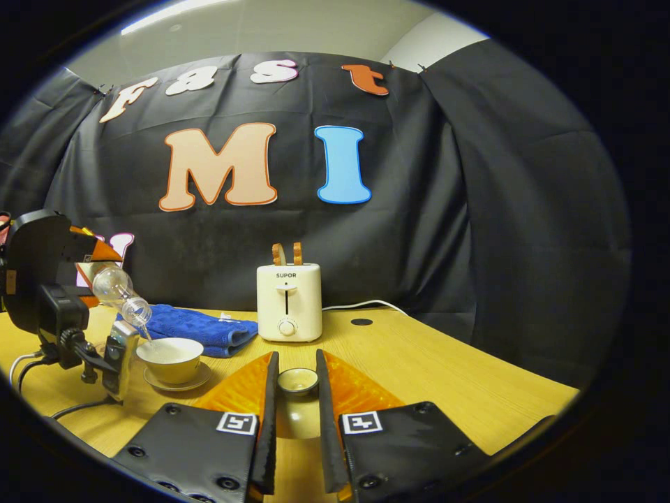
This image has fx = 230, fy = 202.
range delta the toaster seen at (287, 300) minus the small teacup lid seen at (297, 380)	29.4 cm
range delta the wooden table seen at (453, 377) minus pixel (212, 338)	-8.5 cm
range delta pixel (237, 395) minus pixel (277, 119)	-57.4 cm
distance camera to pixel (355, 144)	69.4 cm
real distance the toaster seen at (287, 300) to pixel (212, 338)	16.1 cm
